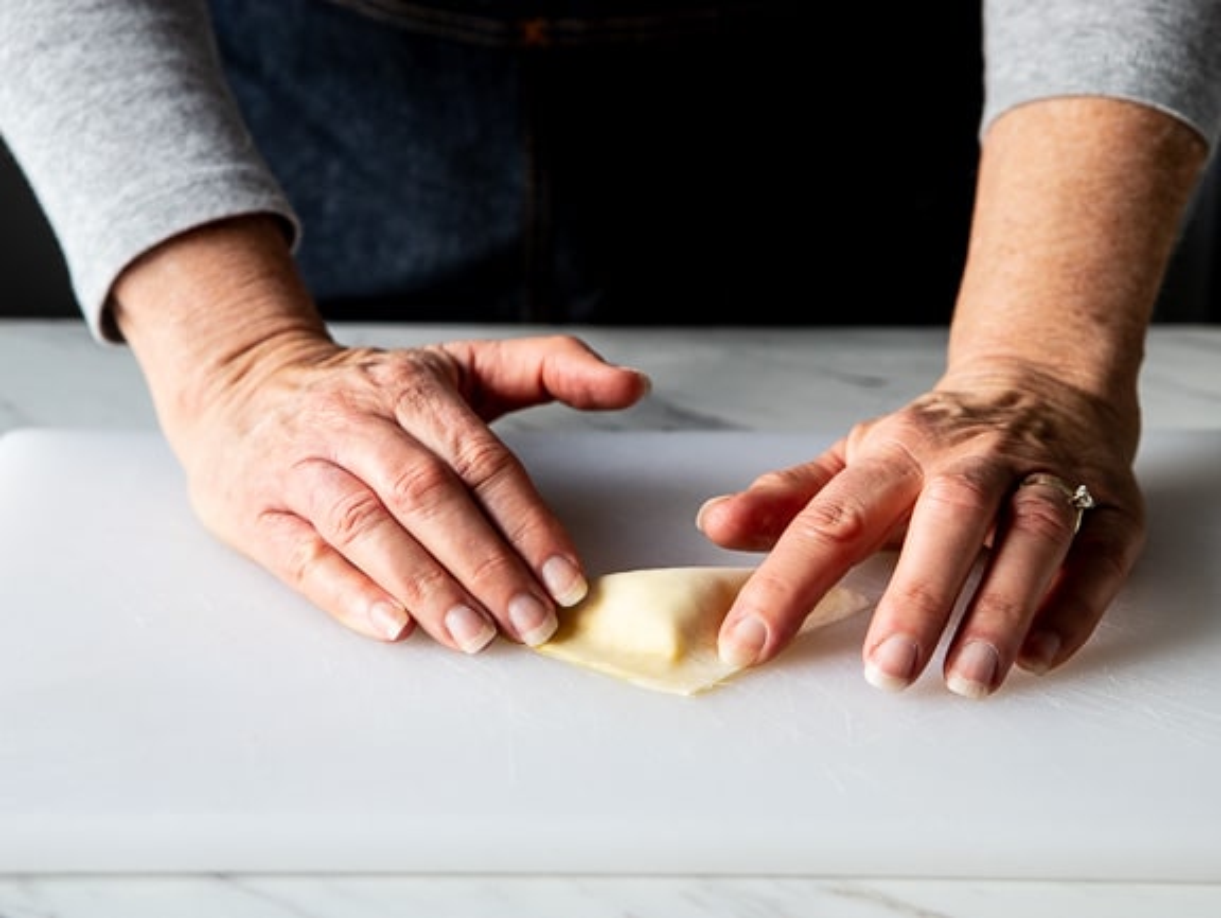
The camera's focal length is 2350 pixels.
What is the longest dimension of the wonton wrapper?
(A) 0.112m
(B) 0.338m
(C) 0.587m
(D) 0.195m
A

